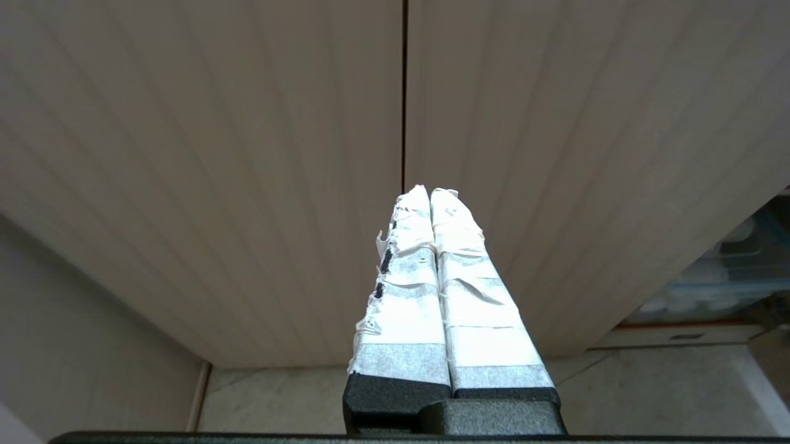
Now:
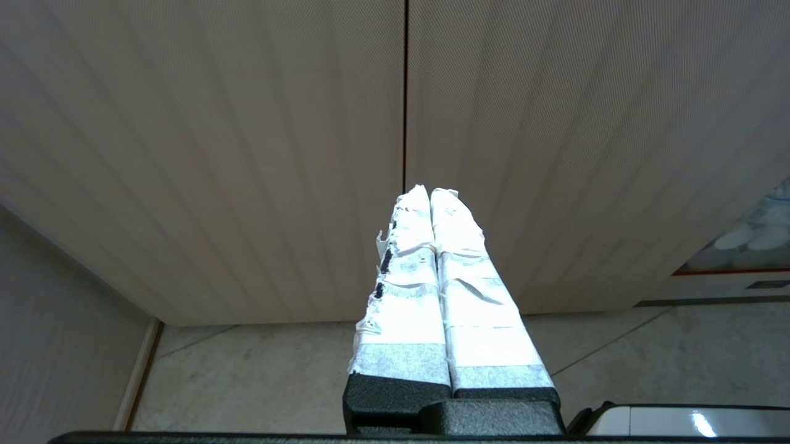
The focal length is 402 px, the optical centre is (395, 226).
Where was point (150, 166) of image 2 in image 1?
[236, 286]
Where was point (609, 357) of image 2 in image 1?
[563, 392]
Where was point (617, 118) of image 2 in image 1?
[539, 263]
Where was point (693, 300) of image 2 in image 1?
[633, 345]
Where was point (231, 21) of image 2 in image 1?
[303, 232]
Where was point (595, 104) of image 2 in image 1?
[523, 257]
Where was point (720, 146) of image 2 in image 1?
[611, 273]
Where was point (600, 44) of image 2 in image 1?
[520, 235]
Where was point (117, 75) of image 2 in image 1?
[229, 251]
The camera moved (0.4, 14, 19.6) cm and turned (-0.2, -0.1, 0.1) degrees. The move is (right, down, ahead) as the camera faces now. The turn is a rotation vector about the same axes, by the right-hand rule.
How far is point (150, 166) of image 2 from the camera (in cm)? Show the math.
Same point in image 1: (236, 286)
Lens distortion: small
With the camera's turn undone = (236, 286) rotated by (0.2, 0.1, -0.1) degrees = (237, 285)
Disparity in y = 285 - 166 = 119 px
Pixels from centre = 285 - 226 = 59 px
Depth = (focal length * move down - pixels from centre * move ahead) / disparity = (402 * 14 - 59 * 19.6) / 119 = (5628 - 1156.4) / 119 = 4471.6 / 119 = 37.6 cm
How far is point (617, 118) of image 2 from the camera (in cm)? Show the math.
Same point in image 1: (539, 263)
Lens distortion: small
With the camera's turn undone = (539, 263) rotated by (0.2, 0.1, -0.1) degrees = (540, 261)
Disparity in y = 261 - 118 = 143 px
Pixels from centre = 261 - 226 = 35 px
Depth = (focal length * move down - pixels from centre * move ahead) / disparity = (402 * 14 - 35 * 19.6) / 143 = (5628 - 686) / 143 = 4942 / 143 = 34.6 cm
